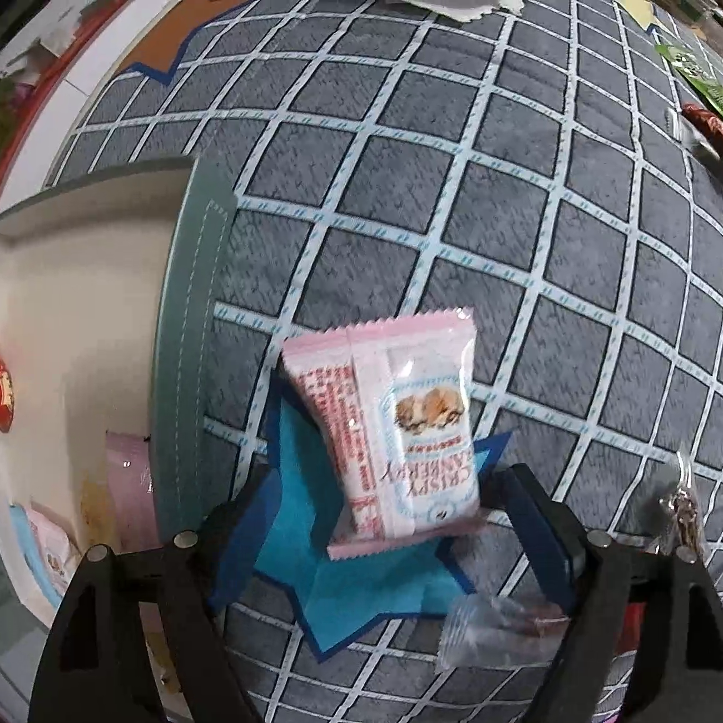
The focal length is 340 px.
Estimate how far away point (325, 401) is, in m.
0.095
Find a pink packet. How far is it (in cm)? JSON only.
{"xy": [393, 434], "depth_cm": 9.4}
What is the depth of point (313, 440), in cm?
11.2
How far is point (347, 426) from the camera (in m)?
0.094
